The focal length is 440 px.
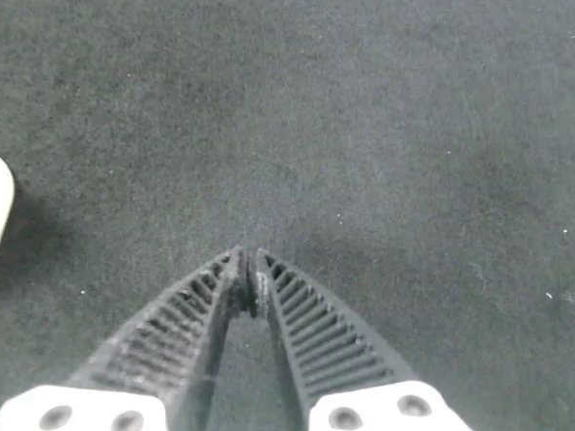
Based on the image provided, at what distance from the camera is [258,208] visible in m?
0.167

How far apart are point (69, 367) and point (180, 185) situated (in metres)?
0.072

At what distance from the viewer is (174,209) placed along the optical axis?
0.163m

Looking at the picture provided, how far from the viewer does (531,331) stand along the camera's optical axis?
166 millimetres

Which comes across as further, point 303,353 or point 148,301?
point 148,301

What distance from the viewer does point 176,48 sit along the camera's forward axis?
0.600 ft

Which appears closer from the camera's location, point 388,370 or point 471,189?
point 388,370

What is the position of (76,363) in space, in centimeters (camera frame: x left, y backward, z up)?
(6.9, -14.5, -4.9)

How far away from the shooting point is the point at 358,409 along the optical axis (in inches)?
3.03

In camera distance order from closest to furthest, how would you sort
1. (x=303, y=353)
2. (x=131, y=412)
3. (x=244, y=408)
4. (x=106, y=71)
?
(x=131, y=412)
(x=303, y=353)
(x=244, y=408)
(x=106, y=71)

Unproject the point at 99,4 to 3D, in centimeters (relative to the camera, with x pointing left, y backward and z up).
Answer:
(8.1, -18.5, 9.1)

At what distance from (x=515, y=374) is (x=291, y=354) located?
0.109 m

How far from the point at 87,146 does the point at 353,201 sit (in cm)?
10.5

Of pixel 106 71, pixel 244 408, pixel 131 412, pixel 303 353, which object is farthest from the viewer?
pixel 106 71

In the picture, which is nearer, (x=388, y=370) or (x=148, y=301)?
(x=388, y=370)

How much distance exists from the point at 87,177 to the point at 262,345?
8.9 cm

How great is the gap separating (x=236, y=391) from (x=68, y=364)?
0.056m

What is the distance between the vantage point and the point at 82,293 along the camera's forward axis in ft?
0.496

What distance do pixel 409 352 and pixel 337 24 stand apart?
141 mm

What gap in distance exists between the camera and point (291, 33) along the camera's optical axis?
192mm

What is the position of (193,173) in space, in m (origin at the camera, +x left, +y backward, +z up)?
(0.036, -0.168, 0.016)

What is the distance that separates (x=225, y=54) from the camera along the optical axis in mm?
185

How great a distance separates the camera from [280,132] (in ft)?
0.582
